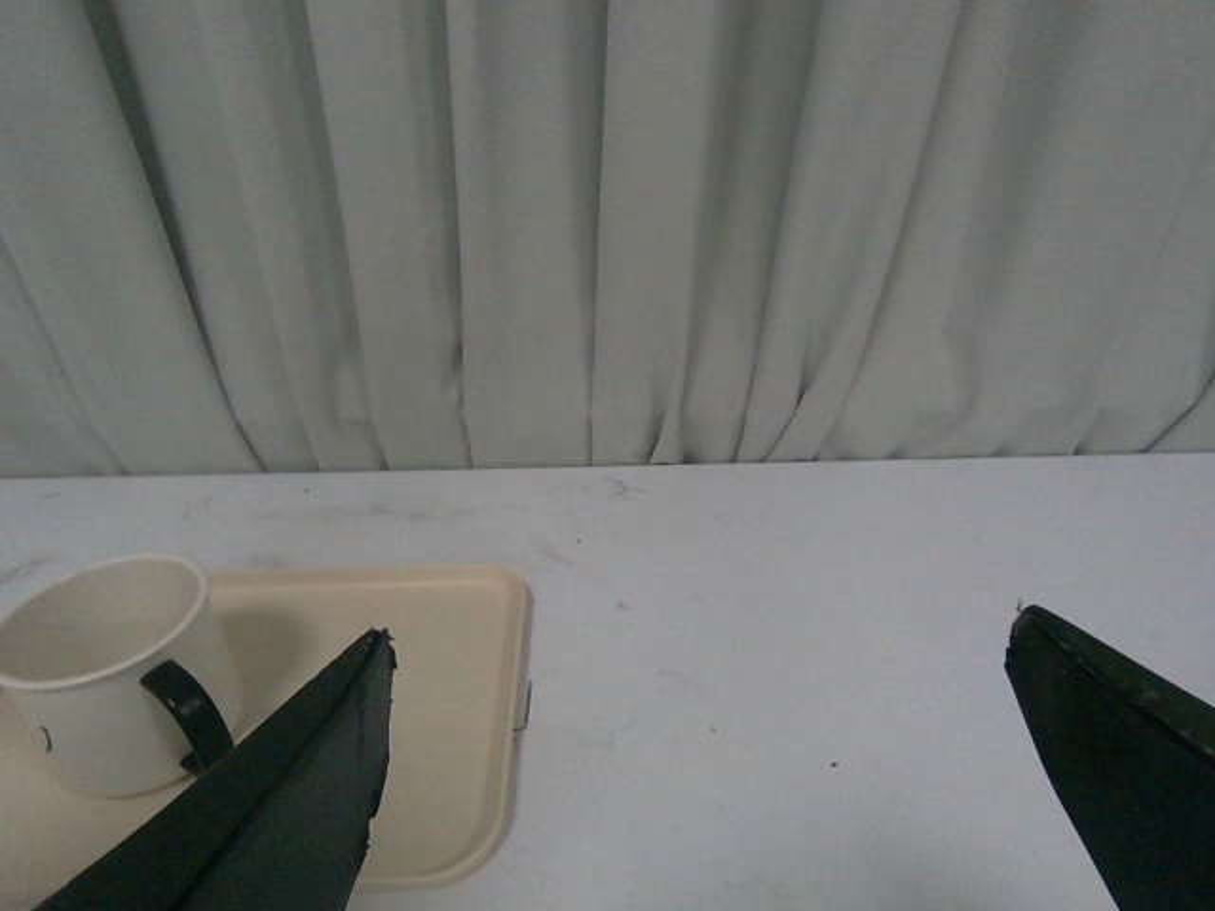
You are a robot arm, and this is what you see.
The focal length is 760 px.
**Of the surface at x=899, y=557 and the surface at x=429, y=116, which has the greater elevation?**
The surface at x=429, y=116

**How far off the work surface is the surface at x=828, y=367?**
Roughly 4.1 in

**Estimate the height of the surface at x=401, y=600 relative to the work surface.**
Roughly 0.0 in

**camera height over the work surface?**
Roughly 13.3 in

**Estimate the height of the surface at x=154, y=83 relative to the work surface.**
Roughly 11.9 in

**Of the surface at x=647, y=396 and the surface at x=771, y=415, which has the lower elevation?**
The surface at x=771, y=415

